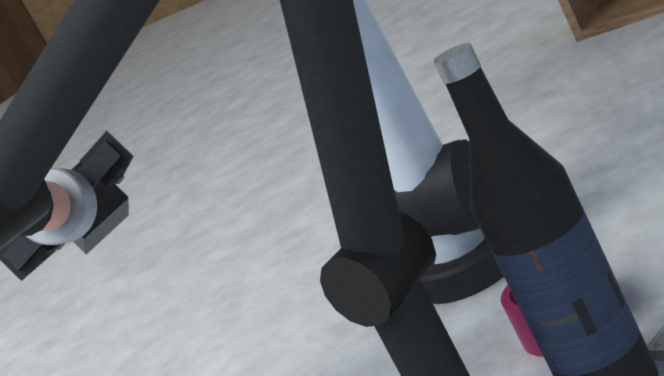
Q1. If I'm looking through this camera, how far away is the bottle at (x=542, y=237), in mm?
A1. 905 millimetres.

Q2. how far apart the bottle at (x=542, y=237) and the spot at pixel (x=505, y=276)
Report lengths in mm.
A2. 54 millimetres.

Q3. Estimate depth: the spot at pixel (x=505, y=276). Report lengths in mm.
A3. 944 millimetres.

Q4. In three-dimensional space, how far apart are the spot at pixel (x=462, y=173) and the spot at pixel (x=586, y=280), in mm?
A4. 341 millimetres.

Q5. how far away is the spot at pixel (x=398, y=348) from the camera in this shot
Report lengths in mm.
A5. 923 millimetres.

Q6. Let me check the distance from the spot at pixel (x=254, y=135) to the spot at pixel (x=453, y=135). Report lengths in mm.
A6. 667 millimetres.

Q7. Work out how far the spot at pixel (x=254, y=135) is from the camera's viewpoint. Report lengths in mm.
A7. 2354 millimetres.

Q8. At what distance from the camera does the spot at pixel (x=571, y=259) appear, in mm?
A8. 914 millimetres.

